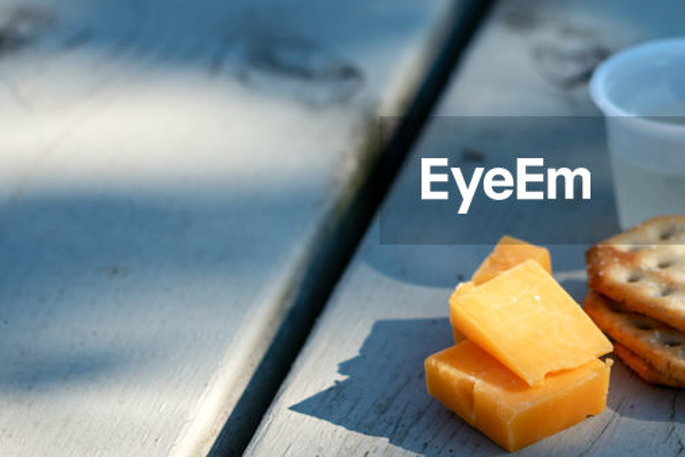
How far does the camera sit from the point at (465, 384) (centimetres)?
=> Approximately 48 cm.
Determine whether the orange cheese slice near (514, 396) is located at a distance greater than 20 cm from the camera.
=> Yes.
What depth would a depth sensor at the camera report for the point at (393, 38) (centimetres)?
=> Somewhere near 59 cm.
So is the point at (357, 410) further from the camera than 20 cm, would you say?
=> Yes.
Depth to the point at (131, 249), please. [centimetres]
=> The camera is 53 cm from the point at (131, 249).
Give an estimate of the distance between the point at (393, 38) and the orange cheese slice near (514, 396). [centimetres]
=> Somewhere around 14 cm.
